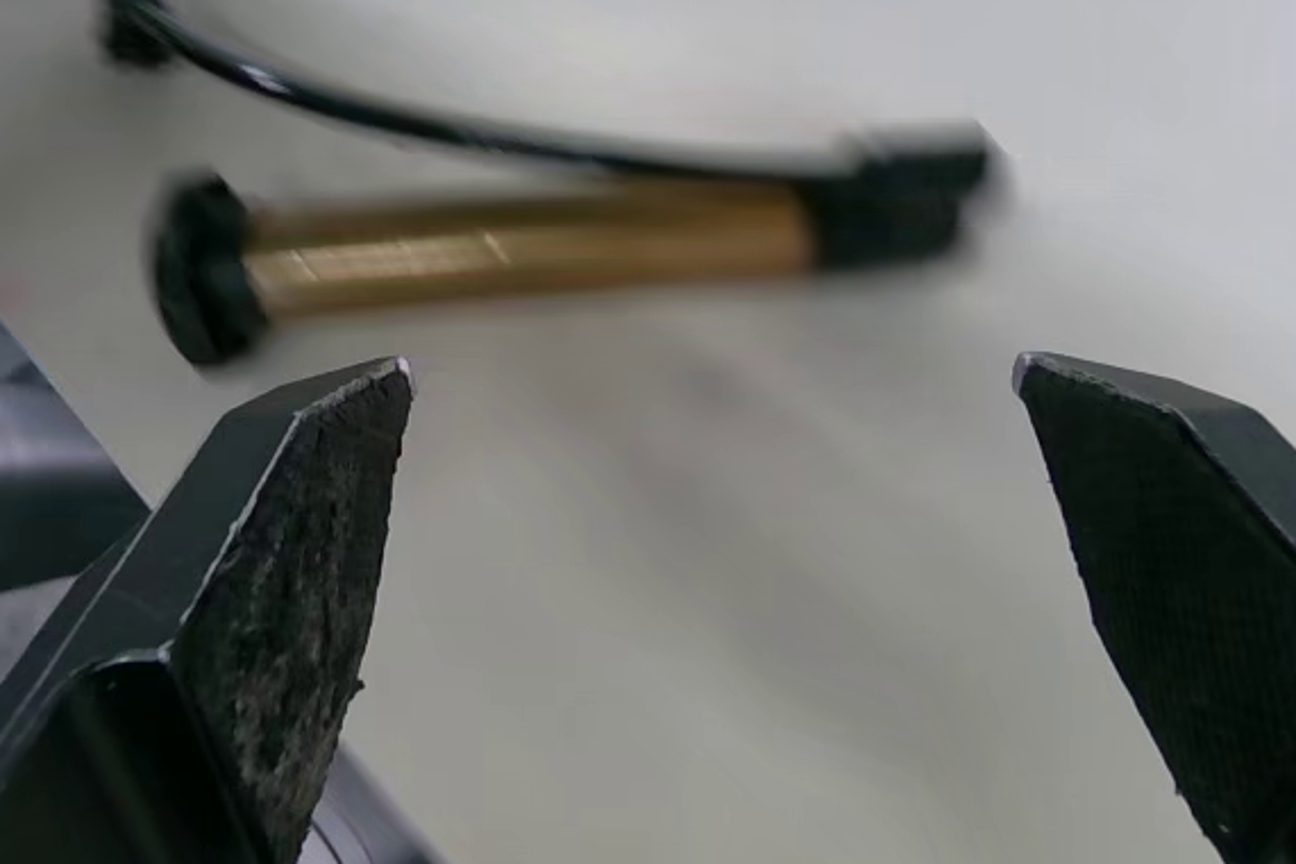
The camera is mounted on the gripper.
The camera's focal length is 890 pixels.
3.6 cm of clearance, enough for the black end fitting at (207, 302)? yes
What's the distance to the black end fitting at (207, 302) from the camera position (centimeters)? Digits only. 20.5
How long would the black end fitting at (207, 302) be if I held it up to a ruler (centimeters)? Digits only. 4.5
